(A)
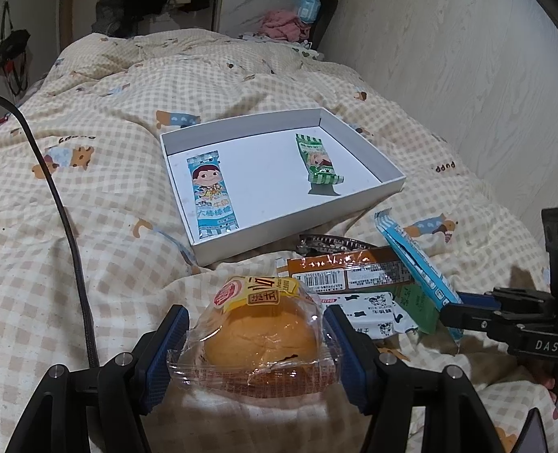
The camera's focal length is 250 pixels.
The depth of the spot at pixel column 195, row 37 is 33 inches.
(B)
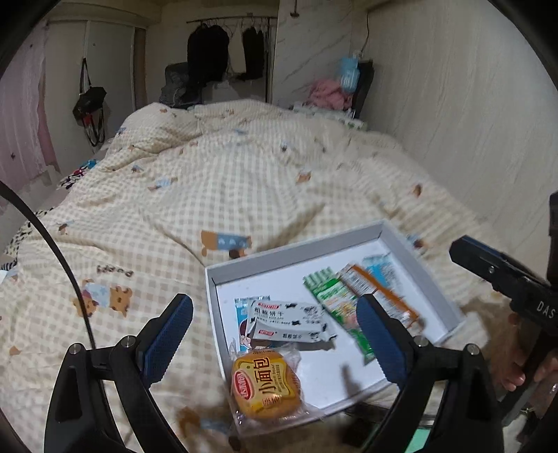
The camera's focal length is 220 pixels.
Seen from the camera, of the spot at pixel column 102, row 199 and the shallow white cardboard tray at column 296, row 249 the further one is the spot at pixel column 102, row 199.
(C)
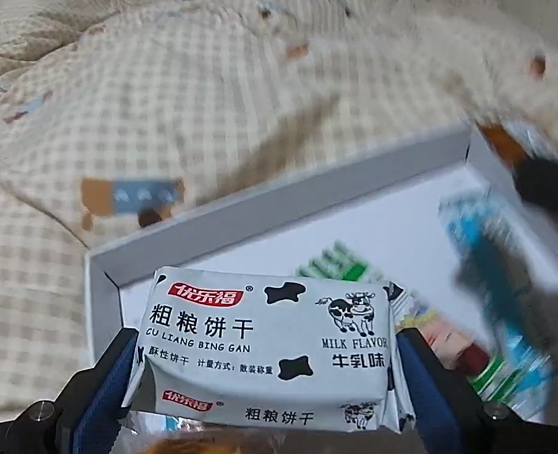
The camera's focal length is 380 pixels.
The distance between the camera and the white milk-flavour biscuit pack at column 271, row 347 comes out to 4 inches.
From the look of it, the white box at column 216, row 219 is 8 inches from the camera.
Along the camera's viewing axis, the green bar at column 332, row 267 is 8 inches out.
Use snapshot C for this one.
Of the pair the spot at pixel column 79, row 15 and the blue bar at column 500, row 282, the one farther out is the spot at pixel column 79, row 15.
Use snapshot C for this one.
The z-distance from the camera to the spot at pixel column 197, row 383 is 3 inches.
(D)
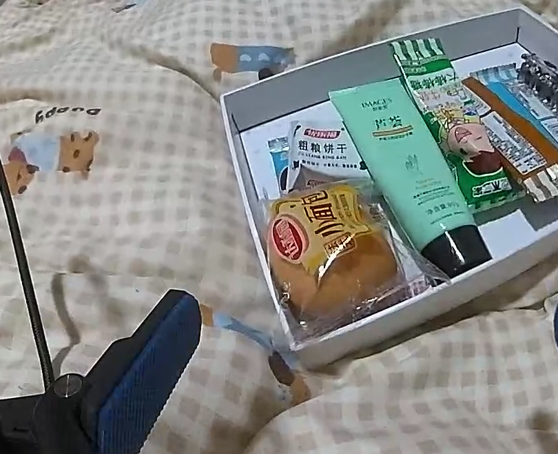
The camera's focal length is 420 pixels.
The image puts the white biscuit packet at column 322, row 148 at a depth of 10 inches.
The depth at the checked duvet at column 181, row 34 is 12 inches.
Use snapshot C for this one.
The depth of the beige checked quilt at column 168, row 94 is 10 inches.
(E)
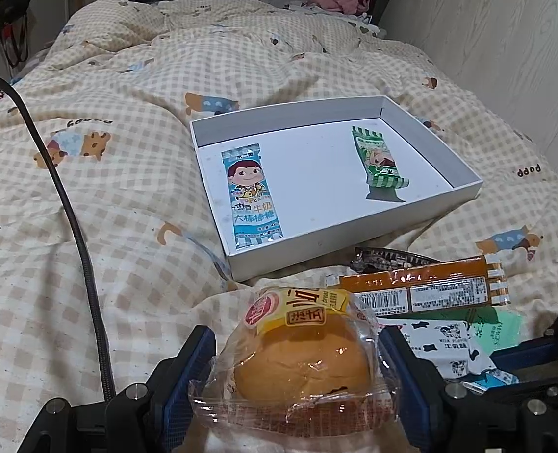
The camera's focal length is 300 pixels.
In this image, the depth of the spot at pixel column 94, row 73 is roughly 16 inches.
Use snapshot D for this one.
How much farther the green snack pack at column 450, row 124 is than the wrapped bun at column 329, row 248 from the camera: 2 inches.
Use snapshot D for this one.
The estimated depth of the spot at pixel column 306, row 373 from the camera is 7 inches.
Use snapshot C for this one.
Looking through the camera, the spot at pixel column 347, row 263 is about 8 inches away.
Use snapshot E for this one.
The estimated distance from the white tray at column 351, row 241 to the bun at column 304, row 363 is 7 inches.
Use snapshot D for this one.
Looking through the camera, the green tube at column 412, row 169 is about 9 inches away.
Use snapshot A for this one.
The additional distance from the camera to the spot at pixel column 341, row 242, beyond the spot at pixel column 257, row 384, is 6 inches.
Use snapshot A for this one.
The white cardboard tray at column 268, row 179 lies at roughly 12 inches from the camera.
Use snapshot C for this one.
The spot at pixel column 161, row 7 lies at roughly 18 inches from the camera.
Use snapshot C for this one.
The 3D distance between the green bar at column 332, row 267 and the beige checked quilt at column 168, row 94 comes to 7 inches.
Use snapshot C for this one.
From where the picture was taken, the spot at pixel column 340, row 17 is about 22 inches away.
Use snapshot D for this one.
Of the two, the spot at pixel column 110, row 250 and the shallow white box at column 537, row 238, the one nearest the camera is the shallow white box at column 537, row 238.
